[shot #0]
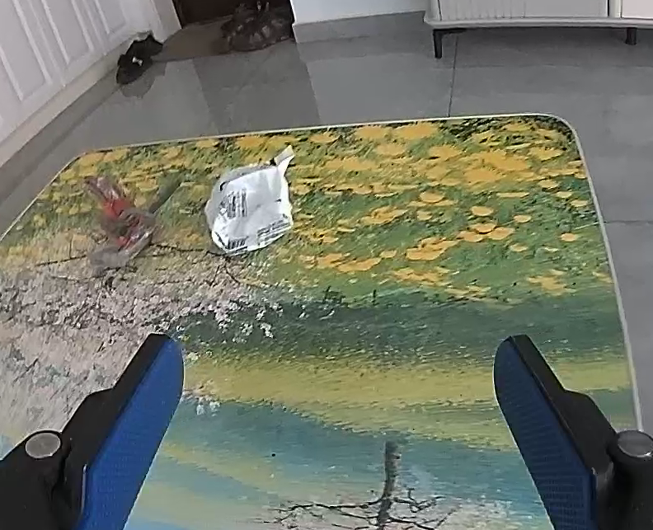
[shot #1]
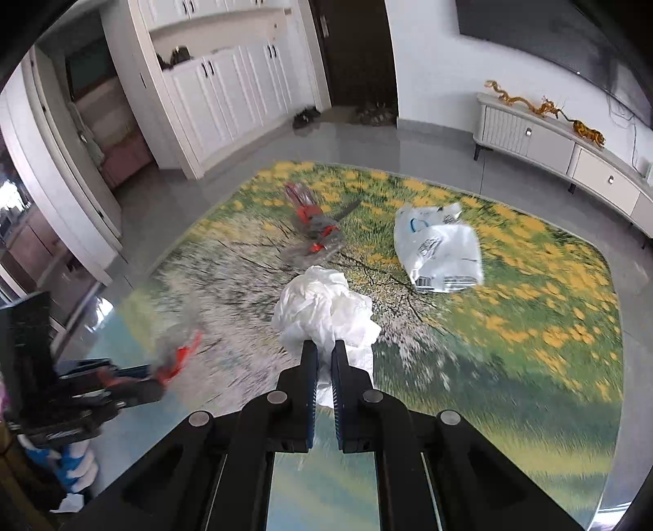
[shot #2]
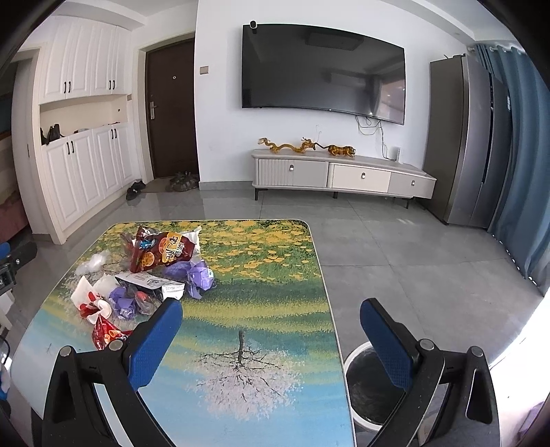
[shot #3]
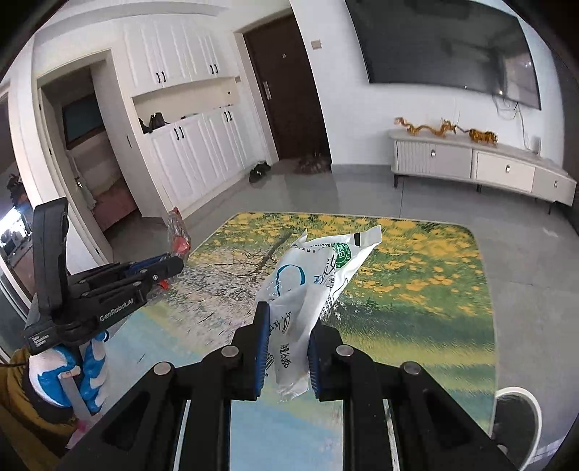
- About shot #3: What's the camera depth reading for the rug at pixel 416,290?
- Maybe 0.27 m.
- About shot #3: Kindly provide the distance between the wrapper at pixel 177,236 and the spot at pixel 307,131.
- I'd say 2.64 m.
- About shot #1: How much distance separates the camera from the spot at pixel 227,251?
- I'd estimate 0.29 m.
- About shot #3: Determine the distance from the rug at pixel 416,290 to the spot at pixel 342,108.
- Roughly 1.85 m.
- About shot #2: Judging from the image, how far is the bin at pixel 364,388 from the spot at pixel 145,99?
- Roughly 3.43 m in a straight line.
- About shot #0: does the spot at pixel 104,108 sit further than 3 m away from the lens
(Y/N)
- N.
